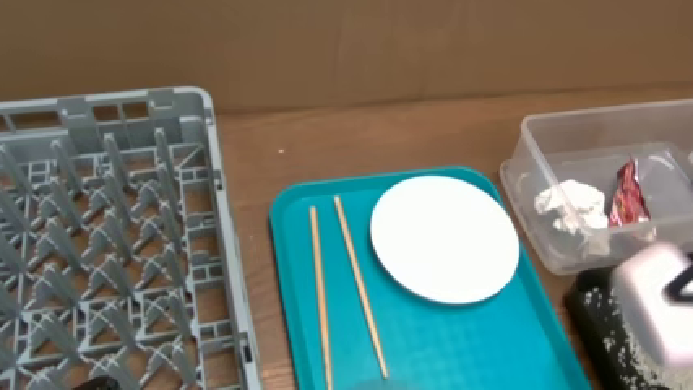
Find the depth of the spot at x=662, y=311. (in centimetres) 42.1cm
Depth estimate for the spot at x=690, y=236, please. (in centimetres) 64.8cm
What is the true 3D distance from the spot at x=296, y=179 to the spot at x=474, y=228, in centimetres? 24.2cm
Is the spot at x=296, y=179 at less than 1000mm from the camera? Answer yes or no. yes
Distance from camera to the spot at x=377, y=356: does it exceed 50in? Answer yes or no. no
